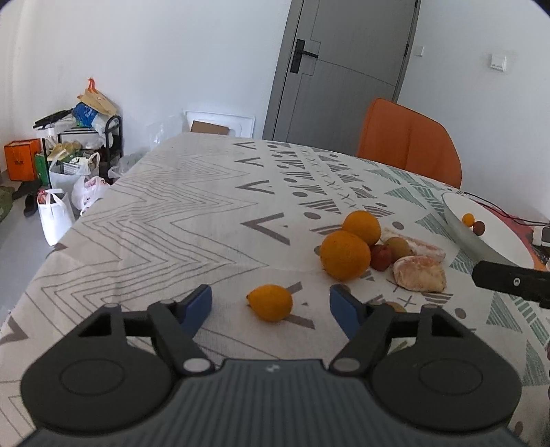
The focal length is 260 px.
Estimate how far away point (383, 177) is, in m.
0.44
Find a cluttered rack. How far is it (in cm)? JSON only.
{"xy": [69, 164], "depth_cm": 111.1}
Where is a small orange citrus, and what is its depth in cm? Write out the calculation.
Pixel: (270, 302)
Opposite edges: (260, 285), (283, 320)
Apparent size = √((283 − 260)² + (320 − 285)²) = 42 px
Actual size ≈ 2.6 cm
Distance = focal length × actual size / apparent size = 260 × 2.6 / 42 = 16.1 cm
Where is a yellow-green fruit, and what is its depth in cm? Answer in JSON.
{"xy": [399, 248], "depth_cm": 22.5}
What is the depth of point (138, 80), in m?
1.28
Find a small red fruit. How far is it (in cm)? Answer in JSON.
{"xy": [381, 258], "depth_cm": 21.6}
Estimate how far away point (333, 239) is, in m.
0.20
